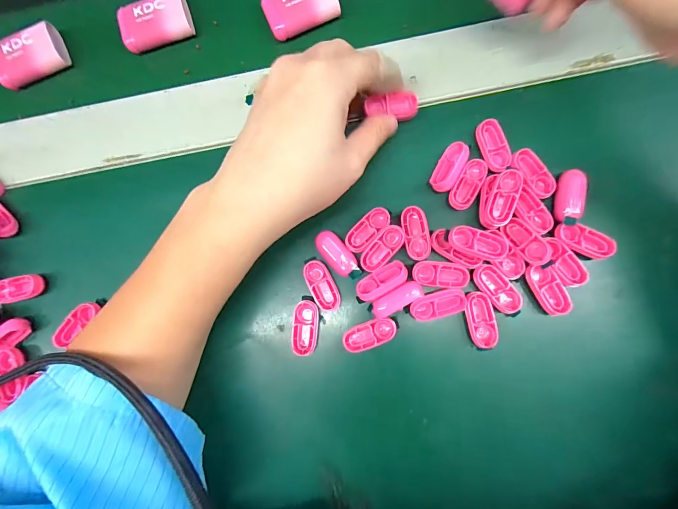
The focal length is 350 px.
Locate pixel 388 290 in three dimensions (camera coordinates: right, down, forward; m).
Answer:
(0.031, 0.023, 0.218)

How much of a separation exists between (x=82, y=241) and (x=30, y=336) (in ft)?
0.241

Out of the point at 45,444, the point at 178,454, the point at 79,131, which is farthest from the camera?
the point at 79,131

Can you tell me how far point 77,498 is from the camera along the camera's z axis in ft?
0.454

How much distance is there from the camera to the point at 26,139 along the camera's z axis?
0.774ft

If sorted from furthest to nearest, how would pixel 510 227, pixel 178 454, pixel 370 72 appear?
pixel 510 227 → pixel 370 72 → pixel 178 454

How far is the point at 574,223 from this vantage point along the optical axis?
21.5cm

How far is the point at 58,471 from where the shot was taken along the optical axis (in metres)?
0.143

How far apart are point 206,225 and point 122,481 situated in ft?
0.381

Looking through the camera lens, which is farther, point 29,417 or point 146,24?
point 146,24

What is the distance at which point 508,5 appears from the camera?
19.2 cm

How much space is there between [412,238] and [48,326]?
255mm

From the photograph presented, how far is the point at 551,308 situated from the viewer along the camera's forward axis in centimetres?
21.2

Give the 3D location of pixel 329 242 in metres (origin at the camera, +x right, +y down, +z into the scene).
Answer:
(-0.006, -0.007, 0.223)

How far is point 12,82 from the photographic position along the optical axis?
0.842 ft

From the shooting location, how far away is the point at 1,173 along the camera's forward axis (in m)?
0.249

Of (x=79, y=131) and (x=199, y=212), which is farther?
(x=79, y=131)

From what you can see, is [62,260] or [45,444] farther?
[62,260]

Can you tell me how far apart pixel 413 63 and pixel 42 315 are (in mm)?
310

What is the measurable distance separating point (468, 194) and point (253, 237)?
0.459 feet

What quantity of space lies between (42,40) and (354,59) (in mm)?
247

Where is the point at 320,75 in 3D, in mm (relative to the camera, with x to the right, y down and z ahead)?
(-9, -84, 164)

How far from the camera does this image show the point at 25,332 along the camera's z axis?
0.236 metres
